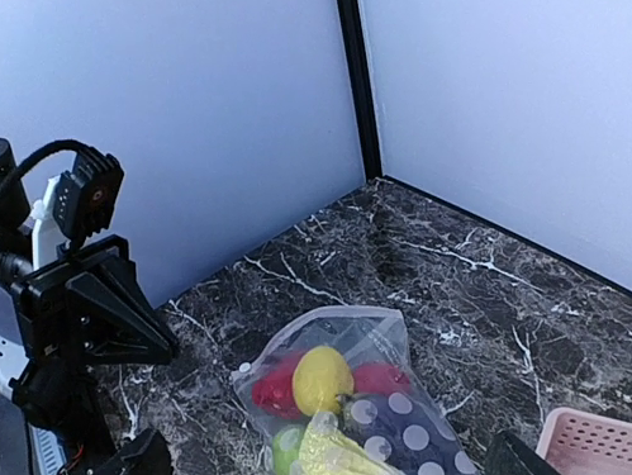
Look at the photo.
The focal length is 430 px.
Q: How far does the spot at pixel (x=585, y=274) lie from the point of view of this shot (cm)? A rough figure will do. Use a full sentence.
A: The camera sees the spot at pixel (x=585, y=274) at a depth of 60 centimetres.
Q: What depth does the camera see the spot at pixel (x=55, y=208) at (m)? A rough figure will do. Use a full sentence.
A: The camera is separated from the spot at pixel (x=55, y=208) by 0.23 metres.
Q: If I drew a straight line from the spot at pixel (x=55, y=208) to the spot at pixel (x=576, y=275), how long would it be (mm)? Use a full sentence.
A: In the real scene, the spot at pixel (x=55, y=208) and the spot at pixel (x=576, y=275) are separated by 683 millimetres, point to point.
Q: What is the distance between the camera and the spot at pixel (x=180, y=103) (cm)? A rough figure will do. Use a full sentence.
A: The camera is separated from the spot at pixel (x=180, y=103) by 67 centimetres.
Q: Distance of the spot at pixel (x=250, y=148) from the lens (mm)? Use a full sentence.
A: The spot at pixel (x=250, y=148) has a depth from the camera of 783 millimetres.
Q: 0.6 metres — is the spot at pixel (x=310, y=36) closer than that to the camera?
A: No
